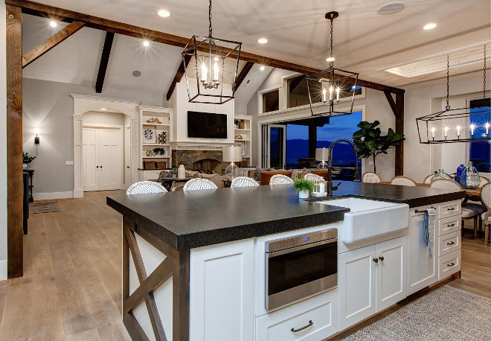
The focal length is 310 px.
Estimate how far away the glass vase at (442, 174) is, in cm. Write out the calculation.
Endpoints: (430, 180), (452, 178)
Physical size ~ 36.0 cm
Size in pixels = sqrt((452 - 430)**2 + (180 - 178)**2) = 22 px
Depth = focal length * physical size / size in pixels = 310 * 36.0 / 22 = 507.3 cm
